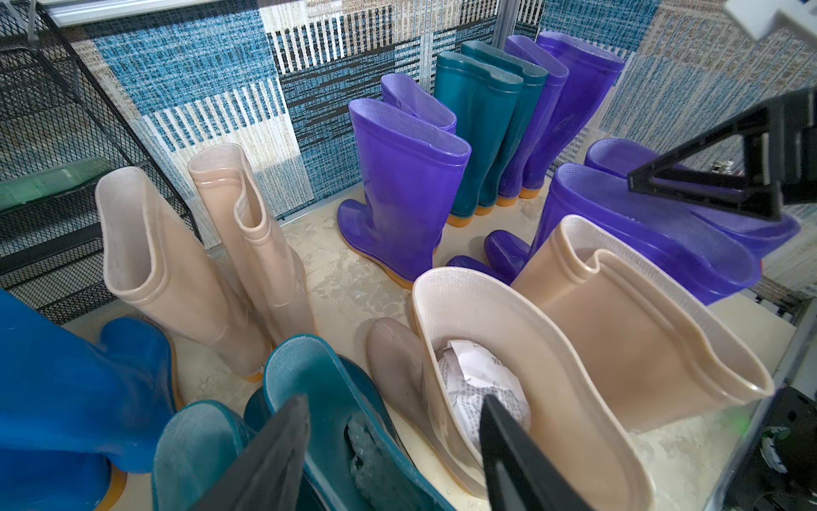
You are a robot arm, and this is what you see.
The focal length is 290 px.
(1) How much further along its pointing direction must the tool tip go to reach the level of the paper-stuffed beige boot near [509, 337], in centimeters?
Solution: 10.4 centimeters in the pointing direction.
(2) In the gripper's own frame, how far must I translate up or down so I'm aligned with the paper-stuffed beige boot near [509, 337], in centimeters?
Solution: It's 6.8 centimeters down.
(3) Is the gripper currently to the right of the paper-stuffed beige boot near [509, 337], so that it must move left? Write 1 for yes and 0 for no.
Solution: 0
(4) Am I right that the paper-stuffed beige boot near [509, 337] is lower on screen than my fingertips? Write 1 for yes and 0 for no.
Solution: 0.
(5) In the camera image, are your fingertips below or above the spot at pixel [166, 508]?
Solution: The fingertips appear above the spot at pixel [166, 508] in the camera image.
